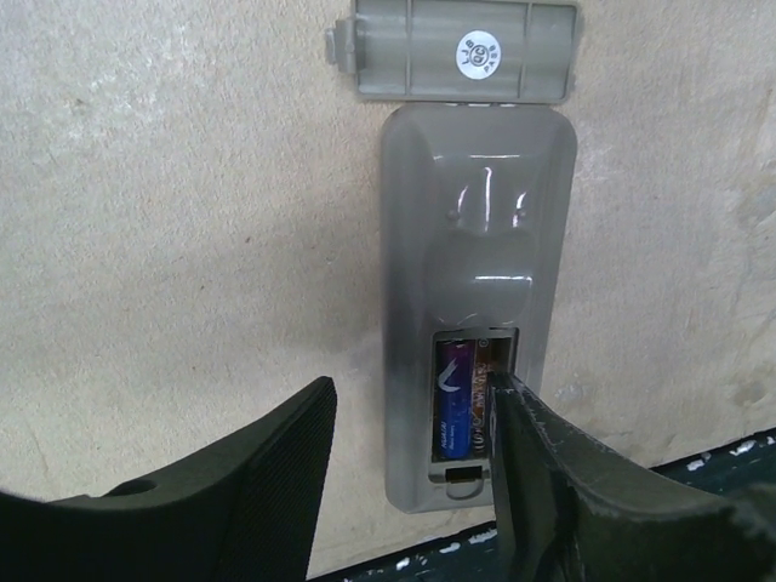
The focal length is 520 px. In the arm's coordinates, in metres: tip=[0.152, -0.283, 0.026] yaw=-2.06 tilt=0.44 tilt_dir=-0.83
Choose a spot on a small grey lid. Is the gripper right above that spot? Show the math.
Small grey lid: at (477, 51)
Going straight down, the gripper lands at: (416, 381)
Offset right in the image ≈ 0.018 m
Offset up in the image ≈ 0.085 m
Image right, in the arm's axes = (cos(yaw), sin(yaw)) = (cos(-2.06), sin(-2.06)) = (-0.470, -0.883)
Image up, in the arm's axes = (-sin(yaw), cos(yaw)) = (0.883, -0.470)
Move = offset right × image right + offset up × image up = 0.018 × (-0.470, -0.883) + 0.085 × (0.883, -0.470) = (0.067, -0.056) m
Target = tip + move = (0.152, -0.283) + (0.067, -0.056) = (0.219, -0.339) m
Distance to move = √(0.067² + (-0.056)²) = 0.087 m
Lined up (within 0.02 m)? 0.087 ≥ 0.02, so no
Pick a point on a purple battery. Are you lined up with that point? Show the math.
Purple battery: at (452, 351)
Going straight down, the gripper lands at: (416, 381)
Offset right in the image ≈ 0.010 m
Offset up in the image ≈ 0.010 m
Image right, in the arm's axes = (cos(yaw), sin(yaw)) = (cos(-2.06), sin(-2.06)) = (-0.470, -0.883)
Image up, in the arm's axes = (-sin(yaw), cos(yaw)) = (0.883, -0.470)
Move = offset right × image right + offset up × image up = 0.010 × (-0.470, -0.883) + 0.010 × (0.883, -0.470) = (0.004, -0.014) m
Target = tip + move = (0.152, -0.283) + (0.004, -0.014) = (0.156, -0.297) m
Distance to move = √(0.004² + (-0.014)²) = 0.015 m
Lined up (within 0.02 m)? 0.015 < 0.02, so yes
